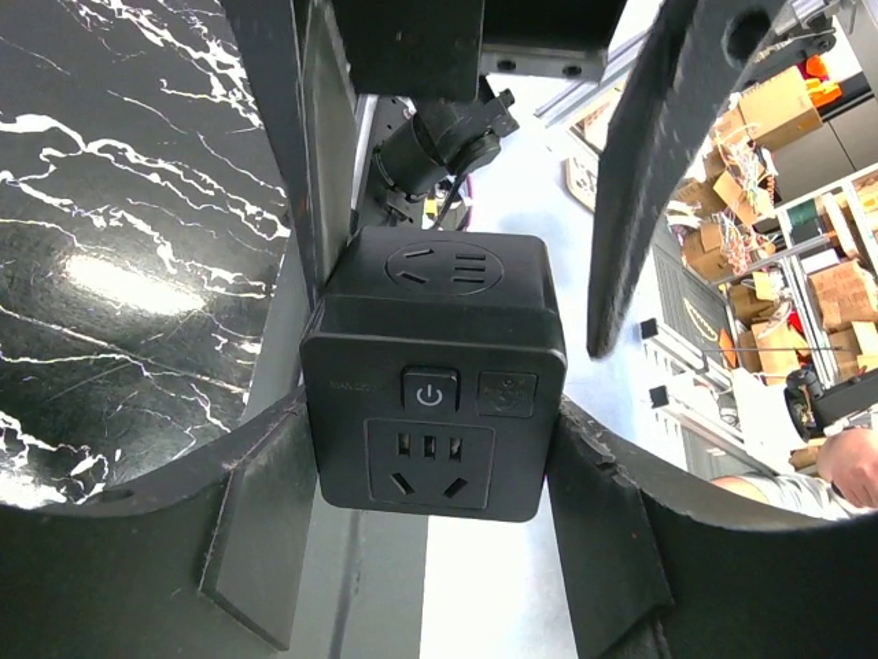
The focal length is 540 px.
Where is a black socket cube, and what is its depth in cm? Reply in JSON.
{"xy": [434, 357], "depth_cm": 11.5}
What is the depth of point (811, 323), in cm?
328.8
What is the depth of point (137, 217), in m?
0.350
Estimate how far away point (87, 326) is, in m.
0.309
